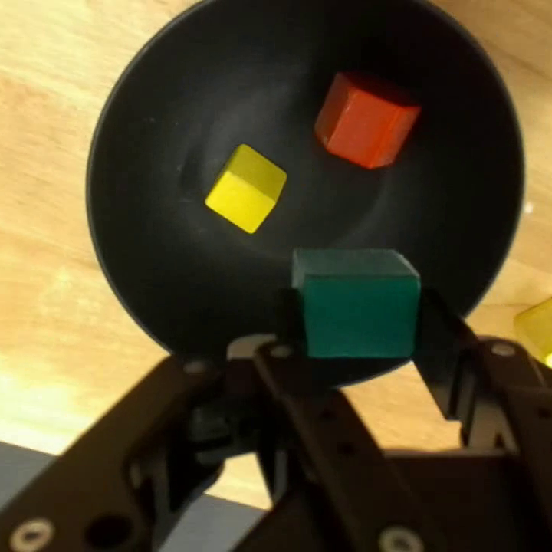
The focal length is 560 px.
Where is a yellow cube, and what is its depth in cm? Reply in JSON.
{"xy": [247, 188], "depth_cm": 25.6}
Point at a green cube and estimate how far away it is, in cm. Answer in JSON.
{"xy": [362, 318], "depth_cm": 15.7}
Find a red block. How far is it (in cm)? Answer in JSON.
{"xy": [366, 121], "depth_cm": 22.8}
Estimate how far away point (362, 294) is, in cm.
15.4
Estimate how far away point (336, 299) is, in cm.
15.4
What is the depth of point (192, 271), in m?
0.276
